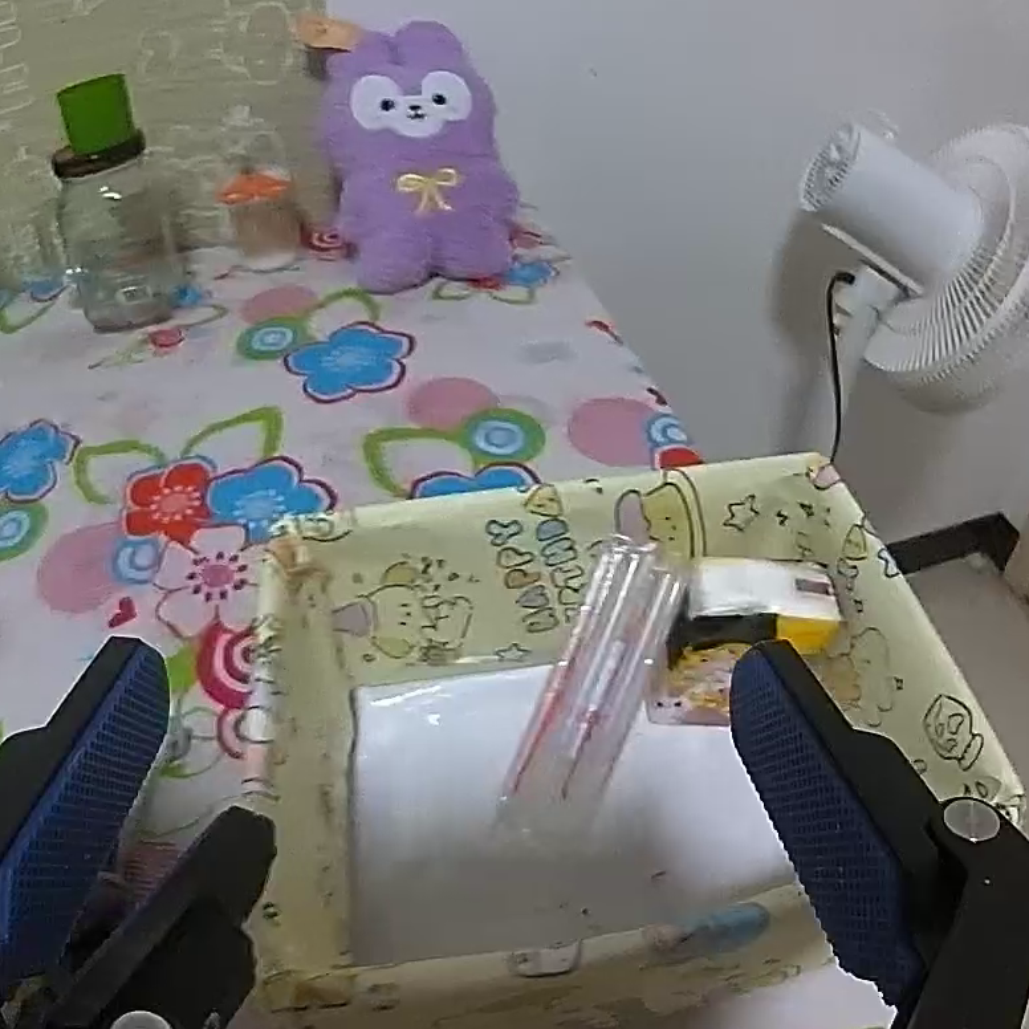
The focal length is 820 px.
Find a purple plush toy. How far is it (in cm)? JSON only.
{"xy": [427, 202], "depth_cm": 57.4}
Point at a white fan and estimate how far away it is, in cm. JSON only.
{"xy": [972, 243], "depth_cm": 59.6}
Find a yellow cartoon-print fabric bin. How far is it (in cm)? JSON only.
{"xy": [383, 590], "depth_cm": 27.6}
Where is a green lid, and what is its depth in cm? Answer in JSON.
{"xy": [96, 106], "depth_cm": 49.7}
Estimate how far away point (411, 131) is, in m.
0.572
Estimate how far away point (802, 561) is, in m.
0.249
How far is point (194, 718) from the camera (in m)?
0.315
